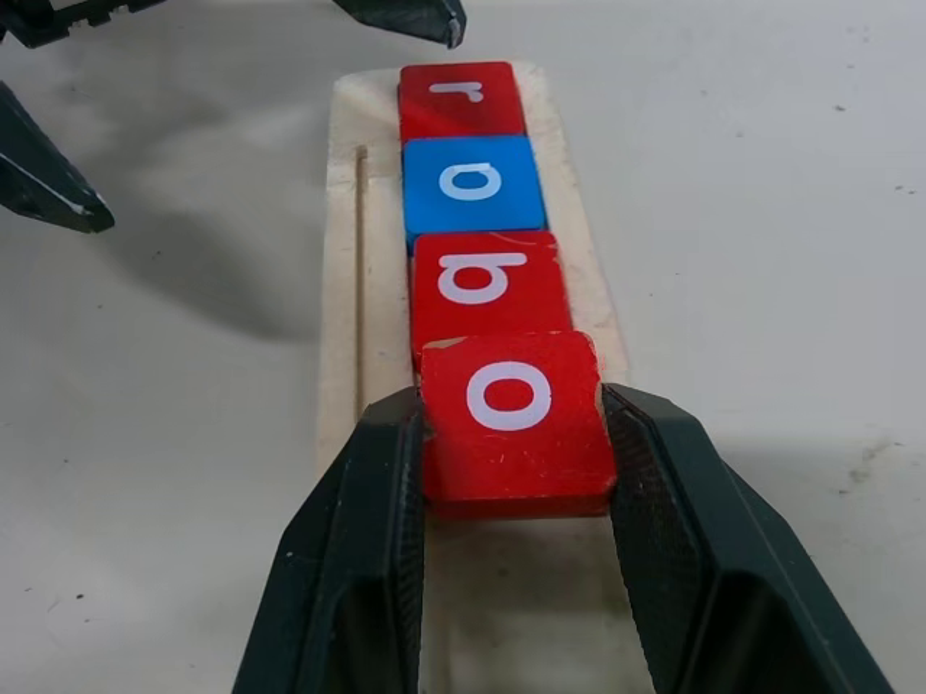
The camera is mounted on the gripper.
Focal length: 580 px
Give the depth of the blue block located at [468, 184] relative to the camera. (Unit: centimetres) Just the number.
13.2
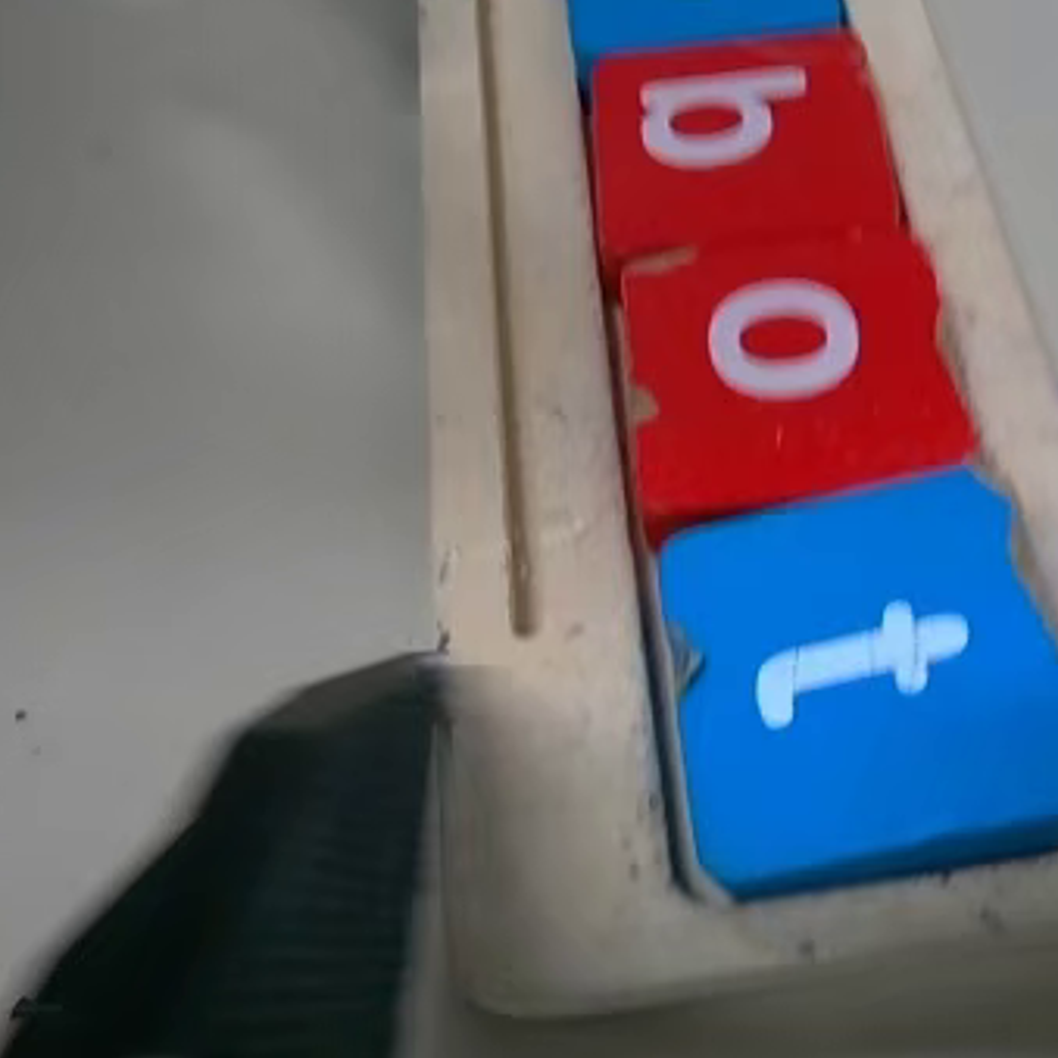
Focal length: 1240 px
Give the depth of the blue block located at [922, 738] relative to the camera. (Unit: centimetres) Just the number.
9.5
